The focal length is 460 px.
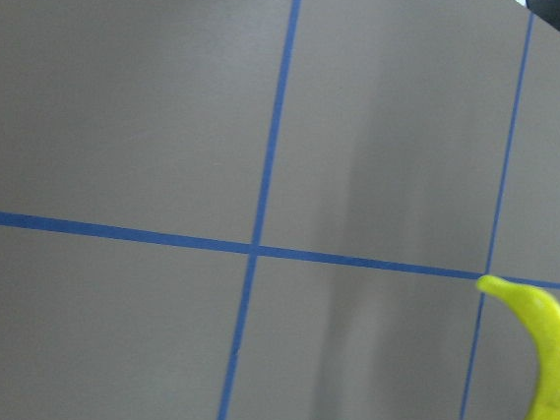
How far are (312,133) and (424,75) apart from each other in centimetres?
18.7

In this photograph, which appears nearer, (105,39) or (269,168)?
(105,39)

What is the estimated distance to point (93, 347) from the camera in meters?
0.384

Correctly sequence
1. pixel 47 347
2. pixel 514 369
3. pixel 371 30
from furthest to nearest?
pixel 514 369 → pixel 371 30 → pixel 47 347

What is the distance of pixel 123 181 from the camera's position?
38.7cm

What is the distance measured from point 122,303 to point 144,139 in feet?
0.466

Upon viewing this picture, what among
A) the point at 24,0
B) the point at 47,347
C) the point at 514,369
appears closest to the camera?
the point at 24,0

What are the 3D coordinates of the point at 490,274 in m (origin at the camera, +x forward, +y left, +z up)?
(0.670, -0.312, -0.096)

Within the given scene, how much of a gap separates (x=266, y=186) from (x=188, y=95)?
4.51 inches

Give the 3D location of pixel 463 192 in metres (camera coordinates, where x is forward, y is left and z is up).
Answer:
(0.622, -0.251, 0.024)

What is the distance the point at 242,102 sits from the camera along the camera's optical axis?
440mm

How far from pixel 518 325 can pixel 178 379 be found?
1.835 ft

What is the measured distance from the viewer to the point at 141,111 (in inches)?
15.38

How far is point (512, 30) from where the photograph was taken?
65.2 cm

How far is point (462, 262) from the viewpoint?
0.632 meters

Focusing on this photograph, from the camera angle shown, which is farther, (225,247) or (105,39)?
(225,247)

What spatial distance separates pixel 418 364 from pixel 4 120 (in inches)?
21.22

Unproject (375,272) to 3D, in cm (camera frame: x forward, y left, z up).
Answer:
(54.8, -11.5, -7.6)

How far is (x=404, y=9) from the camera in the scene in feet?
1.769

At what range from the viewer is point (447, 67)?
586 millimetres

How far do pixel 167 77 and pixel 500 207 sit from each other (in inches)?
20.25

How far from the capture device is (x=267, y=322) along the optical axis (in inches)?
18.57

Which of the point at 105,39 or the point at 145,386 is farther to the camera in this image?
the point at 145,386
